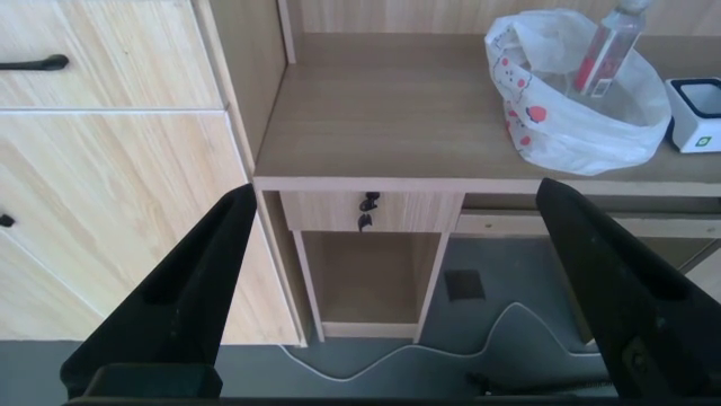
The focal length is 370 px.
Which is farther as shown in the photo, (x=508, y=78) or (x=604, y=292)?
(x=508, y=78)

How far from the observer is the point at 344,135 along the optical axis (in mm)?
598

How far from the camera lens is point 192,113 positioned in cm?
45.4

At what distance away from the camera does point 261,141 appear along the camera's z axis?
1.905ft

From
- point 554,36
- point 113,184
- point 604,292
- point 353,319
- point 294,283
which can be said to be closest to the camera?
point 604,292

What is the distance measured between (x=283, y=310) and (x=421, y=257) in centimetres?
35.3

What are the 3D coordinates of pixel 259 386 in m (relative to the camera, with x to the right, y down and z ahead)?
(-0.274, 0.473, 1.004)

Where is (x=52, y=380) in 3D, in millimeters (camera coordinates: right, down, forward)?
(-834, 455, 1000)

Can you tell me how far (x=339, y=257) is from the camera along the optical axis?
1105 millimetres

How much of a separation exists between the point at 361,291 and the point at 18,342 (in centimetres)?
98.7

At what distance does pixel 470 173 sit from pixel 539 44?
30.1 centimetres

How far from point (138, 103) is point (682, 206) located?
2.790 feet

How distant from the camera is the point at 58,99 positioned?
44.2cm

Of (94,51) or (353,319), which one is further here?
(353,319)

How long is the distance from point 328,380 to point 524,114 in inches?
32.77

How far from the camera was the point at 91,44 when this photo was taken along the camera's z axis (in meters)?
0.393

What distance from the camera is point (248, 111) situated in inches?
20.22

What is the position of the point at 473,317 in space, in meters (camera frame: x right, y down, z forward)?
(0.341, 0.318, 1.116)

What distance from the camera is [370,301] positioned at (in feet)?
3.373

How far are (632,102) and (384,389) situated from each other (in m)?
0.859

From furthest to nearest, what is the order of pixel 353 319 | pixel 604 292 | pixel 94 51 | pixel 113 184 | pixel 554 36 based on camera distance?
pixel 353 319
pixel 554 36
pixel 113 184
pixel 94 51
pixel 604 292

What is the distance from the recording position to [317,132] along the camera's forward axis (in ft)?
1.979
